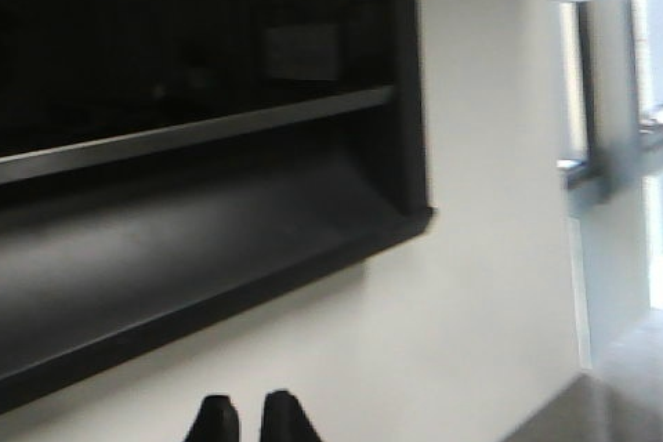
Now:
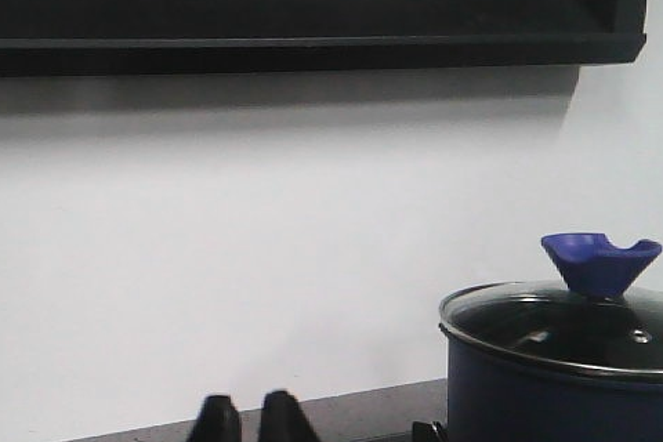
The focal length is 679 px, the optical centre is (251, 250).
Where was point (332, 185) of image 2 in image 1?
out of view
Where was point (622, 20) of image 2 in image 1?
[414, 199]
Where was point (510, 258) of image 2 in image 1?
[342, 436]
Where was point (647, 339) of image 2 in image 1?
out of view
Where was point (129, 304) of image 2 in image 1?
out of view
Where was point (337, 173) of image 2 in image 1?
[159, 428]
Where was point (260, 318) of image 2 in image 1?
out of view
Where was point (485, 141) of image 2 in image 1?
[301, 331]
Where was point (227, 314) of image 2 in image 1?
out of view
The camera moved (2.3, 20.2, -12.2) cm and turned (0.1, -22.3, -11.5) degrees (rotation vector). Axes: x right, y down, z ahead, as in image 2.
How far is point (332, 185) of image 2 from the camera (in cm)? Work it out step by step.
Same point in image 1: out of view, so can't triangulate
Depth ≈ 60.8 cm
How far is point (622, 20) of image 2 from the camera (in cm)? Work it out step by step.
Same point in image 1: (414, 199)
Lens distortion: small
Without the rotation = (414, 199) rotated by (-0.1, 22.3, 11.5) degrees = (748, 261)
Shift in y = 261 - 20 = 241 px
Pixels from centre = 261 - 250 = 11 px
Depth = (focal length × move down - pixels from centre × move ahead) / shift = (679 × 20.2 - 11 × (-12.2)) / 241 = (13715.8 - (-134.2)) / 241 = 13850 / 241 = 57.5 cm
